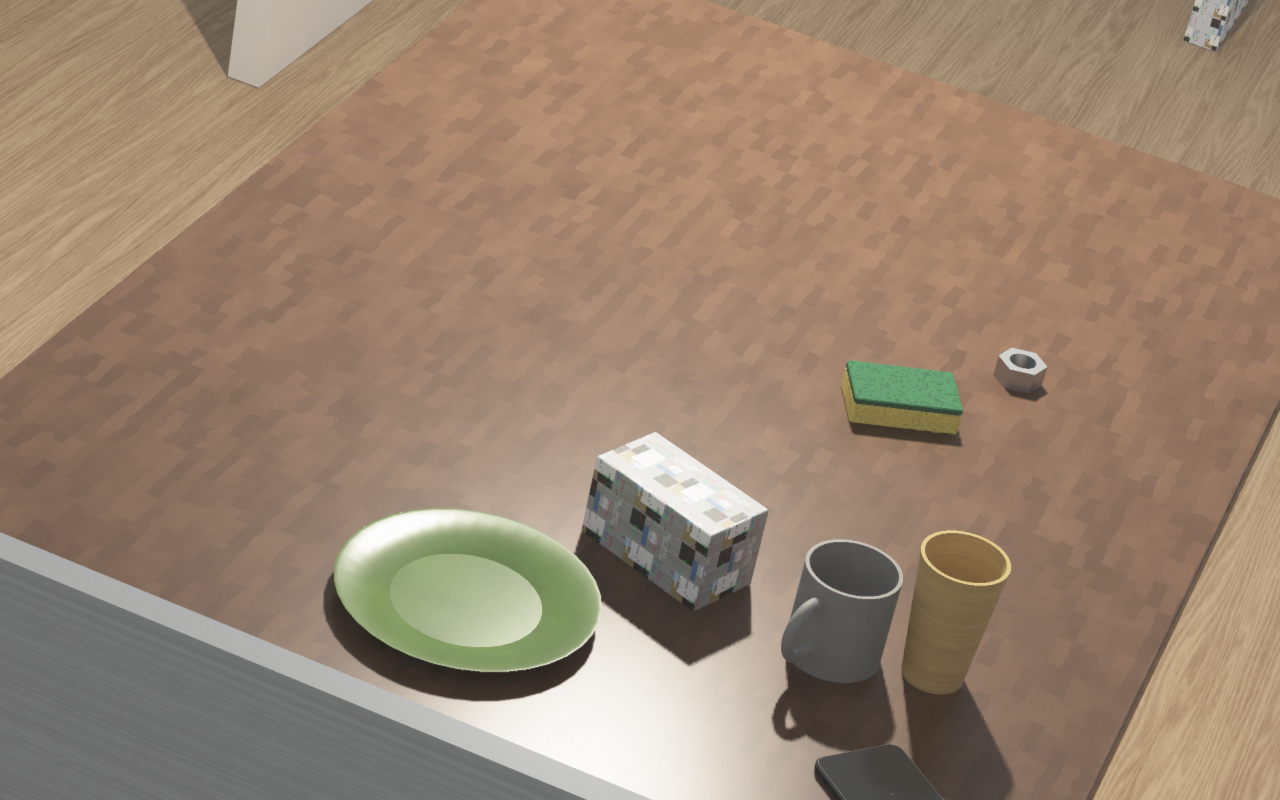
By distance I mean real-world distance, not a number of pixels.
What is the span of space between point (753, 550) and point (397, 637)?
30.6 cm

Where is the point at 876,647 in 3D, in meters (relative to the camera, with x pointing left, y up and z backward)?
(-0.179, -0.188, -2.452)

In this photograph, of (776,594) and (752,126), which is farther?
(752,126)

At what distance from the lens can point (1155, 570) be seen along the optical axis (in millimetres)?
2666

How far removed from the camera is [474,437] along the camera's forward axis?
264.7 centimetres

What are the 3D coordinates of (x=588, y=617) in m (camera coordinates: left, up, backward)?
(0.039, -0.164, -2.443)

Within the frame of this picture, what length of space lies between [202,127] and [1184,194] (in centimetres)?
195.0

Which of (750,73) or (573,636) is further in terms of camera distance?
(750,73)

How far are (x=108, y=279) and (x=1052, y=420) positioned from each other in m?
1.894

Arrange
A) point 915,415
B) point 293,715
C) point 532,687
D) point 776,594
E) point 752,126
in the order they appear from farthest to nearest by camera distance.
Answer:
1. point 752,126
2. point 915,415
3. point 776,594
4. point 532,687
5. point 293,715

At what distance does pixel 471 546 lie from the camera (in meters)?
2.505

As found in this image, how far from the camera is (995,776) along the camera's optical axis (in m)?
2.394

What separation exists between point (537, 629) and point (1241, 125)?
3.261 m

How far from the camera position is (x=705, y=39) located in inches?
131.95

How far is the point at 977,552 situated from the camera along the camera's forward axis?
2.458 meters

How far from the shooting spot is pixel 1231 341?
9.893ft

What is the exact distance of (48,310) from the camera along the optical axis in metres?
4.289
